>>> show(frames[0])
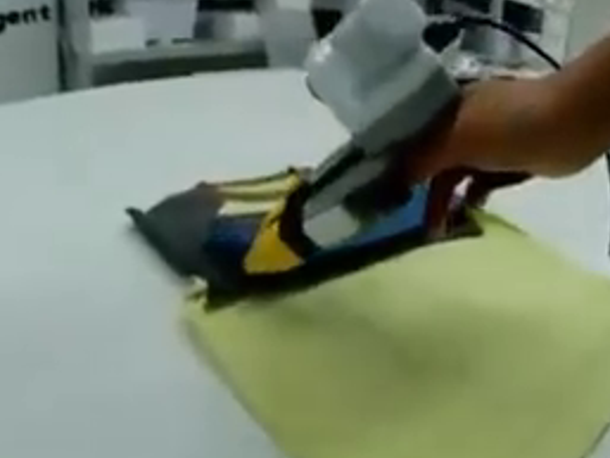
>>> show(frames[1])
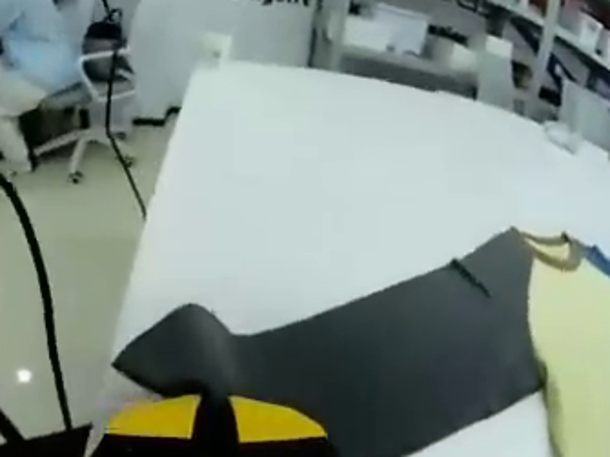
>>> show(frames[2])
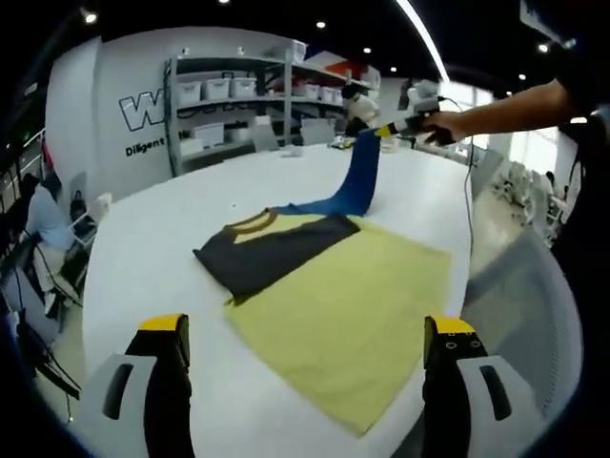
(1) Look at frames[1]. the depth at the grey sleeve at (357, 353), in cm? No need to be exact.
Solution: About 25 cm
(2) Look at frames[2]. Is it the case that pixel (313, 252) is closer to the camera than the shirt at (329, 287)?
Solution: No
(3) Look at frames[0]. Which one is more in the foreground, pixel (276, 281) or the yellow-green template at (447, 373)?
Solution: The yellow-green template at (447, 373)
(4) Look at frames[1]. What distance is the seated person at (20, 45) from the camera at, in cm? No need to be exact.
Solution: About 123 cm
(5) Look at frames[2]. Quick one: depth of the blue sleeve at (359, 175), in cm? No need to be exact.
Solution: About 51 cm
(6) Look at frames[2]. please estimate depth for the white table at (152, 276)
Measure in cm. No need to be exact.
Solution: About 29 cm
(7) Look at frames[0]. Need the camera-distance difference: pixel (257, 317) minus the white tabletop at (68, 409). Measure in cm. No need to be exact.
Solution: About 9 cm
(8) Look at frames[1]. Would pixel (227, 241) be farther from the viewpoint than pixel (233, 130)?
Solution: No
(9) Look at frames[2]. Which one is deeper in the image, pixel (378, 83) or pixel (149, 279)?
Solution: Pixel (378, 83)
